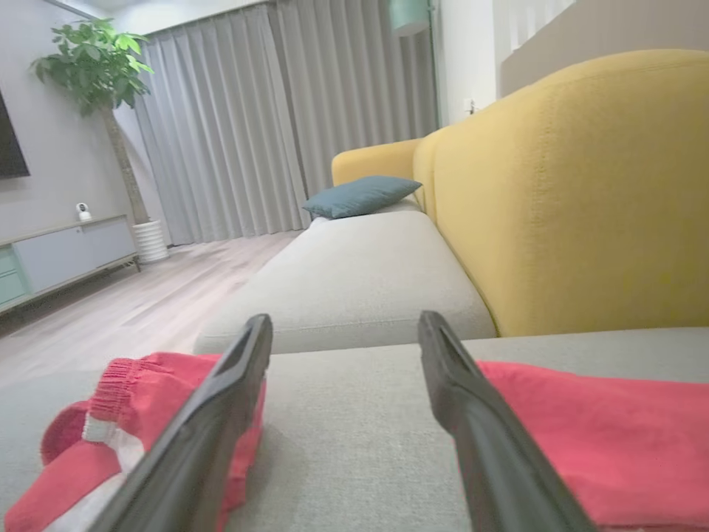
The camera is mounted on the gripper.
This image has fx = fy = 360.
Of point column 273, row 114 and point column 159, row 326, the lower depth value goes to point column 159, row 326.
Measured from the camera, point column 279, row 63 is 358 centimetres away.
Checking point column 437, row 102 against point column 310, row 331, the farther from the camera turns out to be point column 437, row 102.
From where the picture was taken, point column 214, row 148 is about 381 centimetres away.
